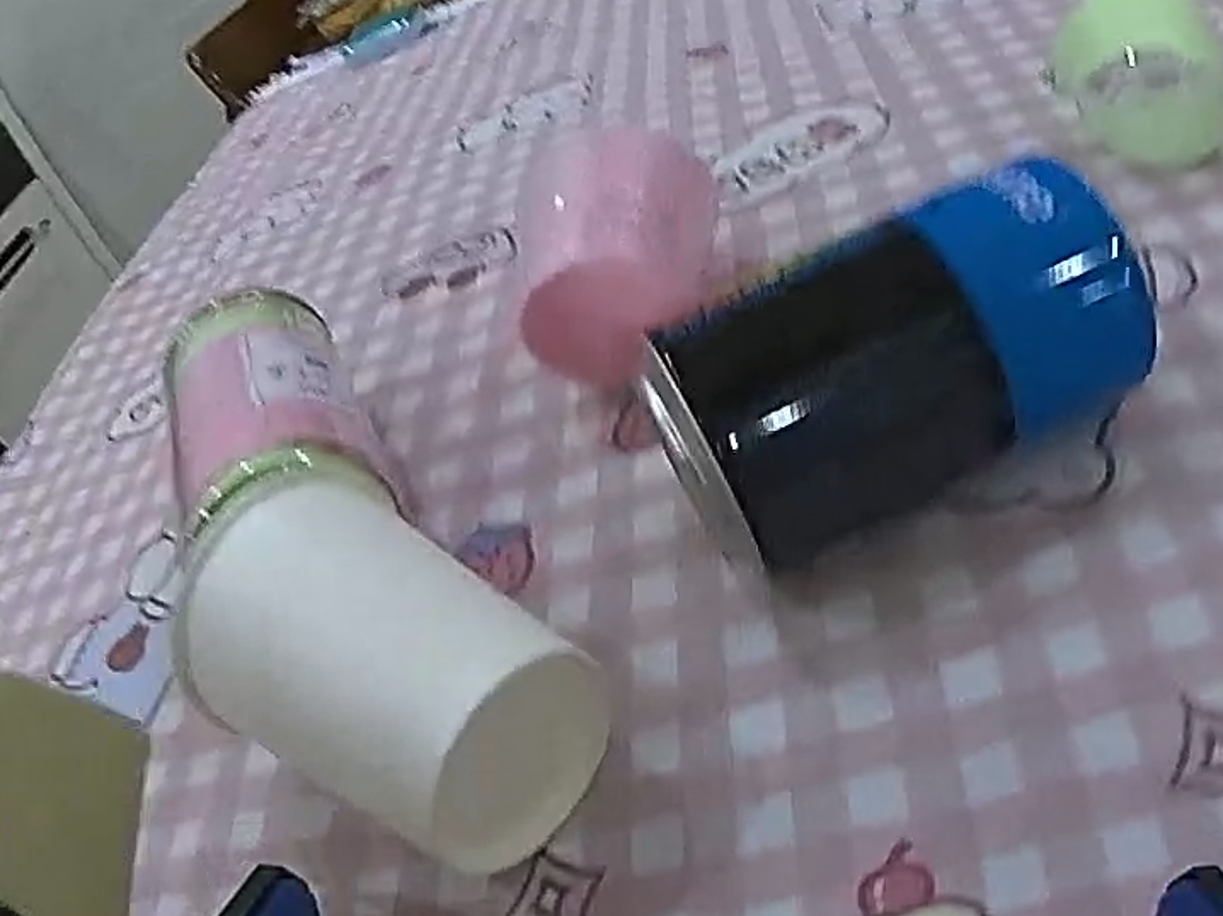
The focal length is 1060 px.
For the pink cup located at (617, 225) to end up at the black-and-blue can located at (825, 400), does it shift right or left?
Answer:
right
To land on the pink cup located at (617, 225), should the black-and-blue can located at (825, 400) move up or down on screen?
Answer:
up
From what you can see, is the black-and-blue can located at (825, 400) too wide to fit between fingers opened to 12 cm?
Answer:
no
